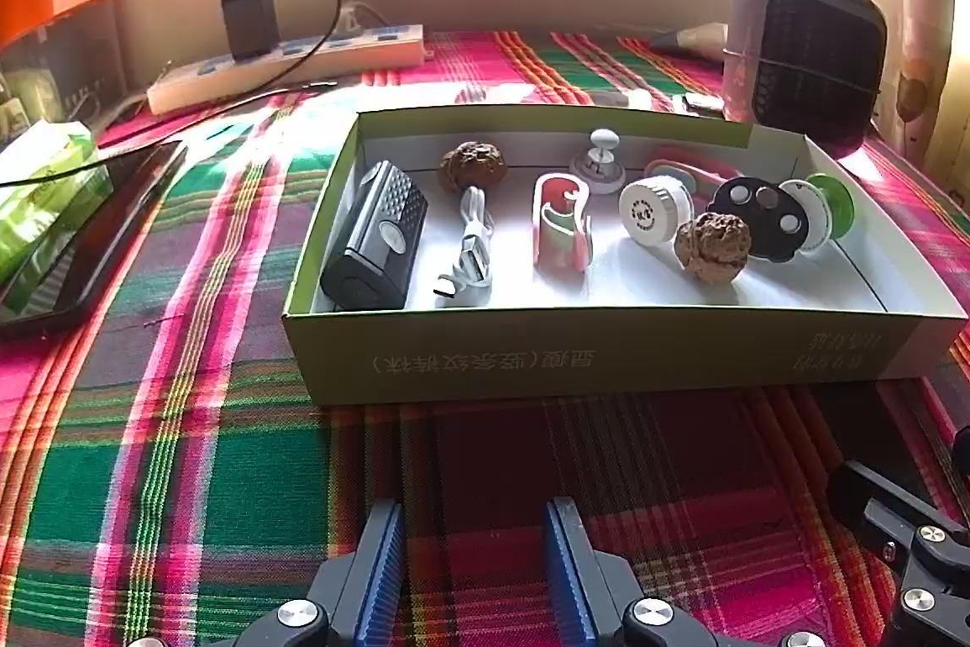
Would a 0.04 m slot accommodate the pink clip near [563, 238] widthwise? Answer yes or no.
yes

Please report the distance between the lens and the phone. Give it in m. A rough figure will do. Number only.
0.21

